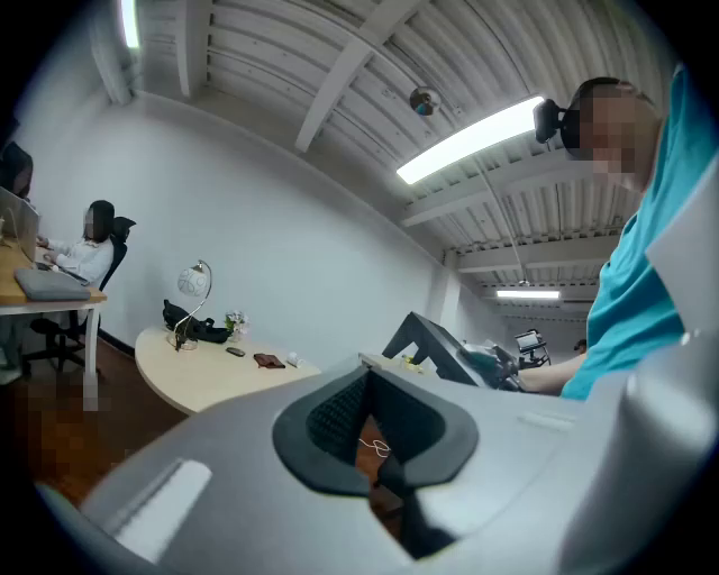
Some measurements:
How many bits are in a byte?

Eight bits

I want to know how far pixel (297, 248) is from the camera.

5.5 ft

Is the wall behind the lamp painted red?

No, it's white.

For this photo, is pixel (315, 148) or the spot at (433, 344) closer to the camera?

The spot at (433, 344)

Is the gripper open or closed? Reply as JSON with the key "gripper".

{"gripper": "open"}

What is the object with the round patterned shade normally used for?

It is a lamp, used for giving light.

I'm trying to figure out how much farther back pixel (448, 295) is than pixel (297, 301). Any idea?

4.0 ft

